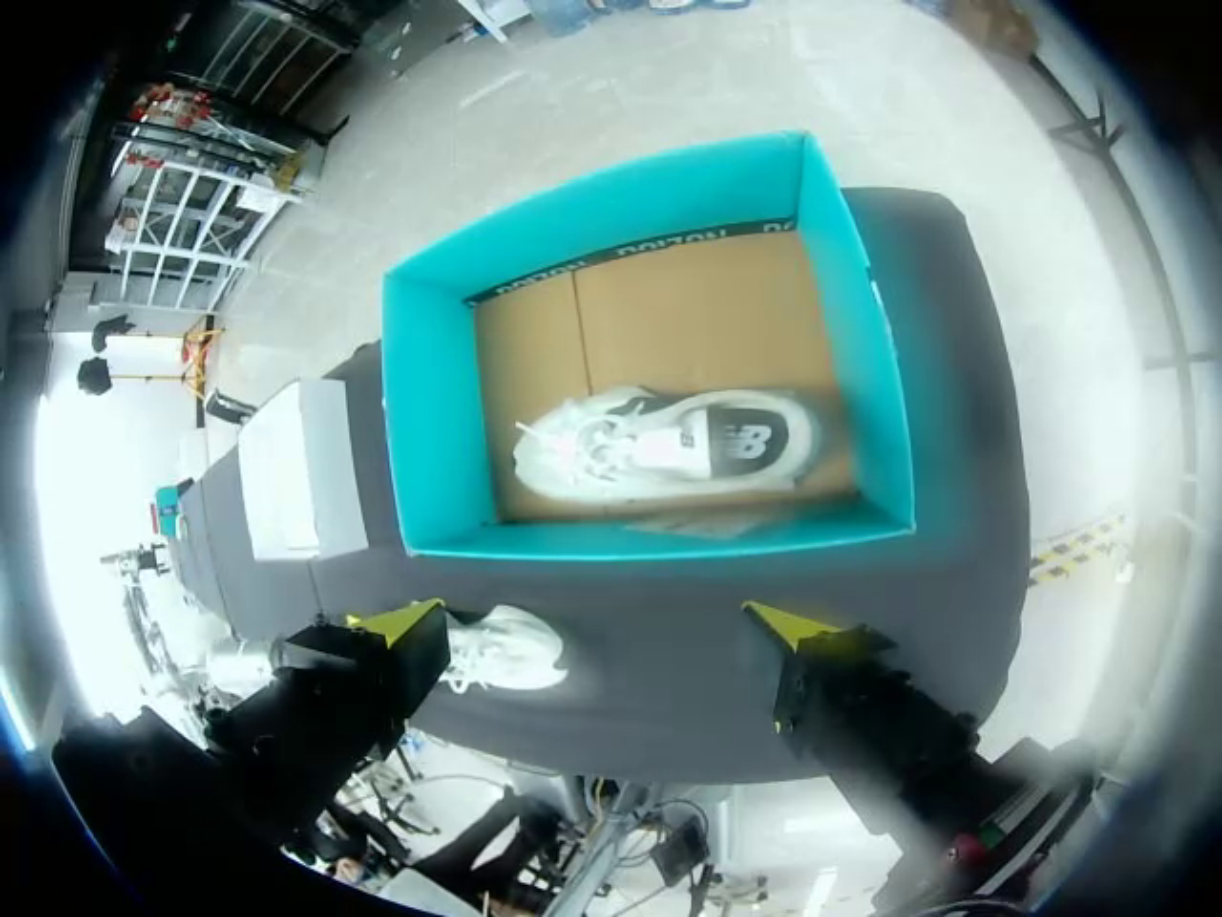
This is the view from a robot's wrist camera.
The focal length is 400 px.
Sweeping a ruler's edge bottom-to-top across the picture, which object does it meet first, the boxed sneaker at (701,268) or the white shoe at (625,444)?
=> The white shoe
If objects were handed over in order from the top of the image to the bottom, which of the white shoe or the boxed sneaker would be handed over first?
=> The boxed sneaker
